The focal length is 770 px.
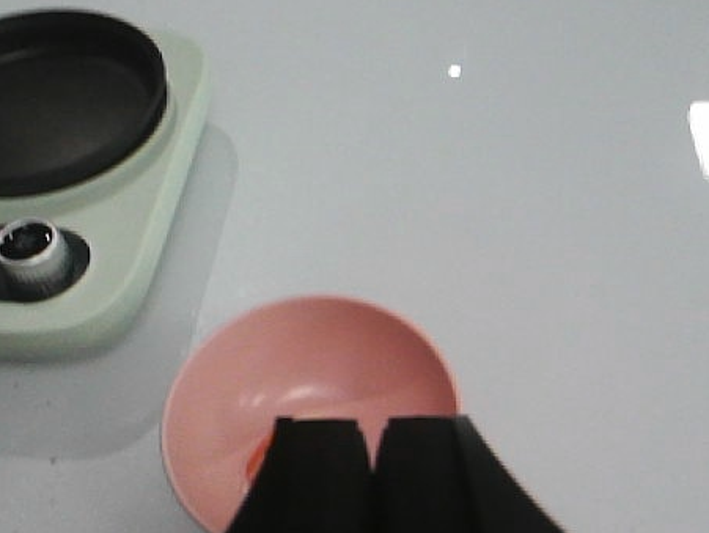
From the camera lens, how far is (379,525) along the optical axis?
91 mm

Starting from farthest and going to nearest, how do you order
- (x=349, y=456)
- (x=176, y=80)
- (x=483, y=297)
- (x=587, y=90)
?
(x=587, y=90) → (x=176, y=80) → (x=483, y=297) → (x=349, y=456)

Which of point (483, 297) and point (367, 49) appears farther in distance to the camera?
point (367, 49)

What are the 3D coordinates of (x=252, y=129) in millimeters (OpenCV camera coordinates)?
(-74, -99, 562)

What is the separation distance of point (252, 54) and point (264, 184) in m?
0.15

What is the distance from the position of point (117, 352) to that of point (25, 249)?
0.273 feet

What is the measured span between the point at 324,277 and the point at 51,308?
15.8cm

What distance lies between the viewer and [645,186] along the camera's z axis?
52.1 cm

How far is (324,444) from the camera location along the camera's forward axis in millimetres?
105

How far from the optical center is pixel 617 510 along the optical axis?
0.38 metres

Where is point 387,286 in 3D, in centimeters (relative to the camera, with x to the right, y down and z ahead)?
(2.0, 1.2, 46.8)

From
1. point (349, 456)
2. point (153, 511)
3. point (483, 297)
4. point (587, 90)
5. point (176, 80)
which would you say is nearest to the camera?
point (349, 456)

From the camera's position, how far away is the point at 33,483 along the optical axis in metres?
0.39

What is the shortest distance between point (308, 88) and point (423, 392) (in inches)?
11.78

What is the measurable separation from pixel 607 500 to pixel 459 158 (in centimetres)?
25.4

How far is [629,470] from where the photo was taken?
0.39 meters

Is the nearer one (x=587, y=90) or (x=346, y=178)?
(x=346, y=178)

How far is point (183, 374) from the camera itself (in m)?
0.36

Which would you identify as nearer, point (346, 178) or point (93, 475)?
point (93, 475)

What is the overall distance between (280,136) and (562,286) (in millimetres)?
226

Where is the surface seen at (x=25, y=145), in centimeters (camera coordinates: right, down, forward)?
(-19.8, -7.3, 47.1)

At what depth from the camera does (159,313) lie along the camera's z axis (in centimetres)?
45.6

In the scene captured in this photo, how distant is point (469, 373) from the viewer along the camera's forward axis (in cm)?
42.8
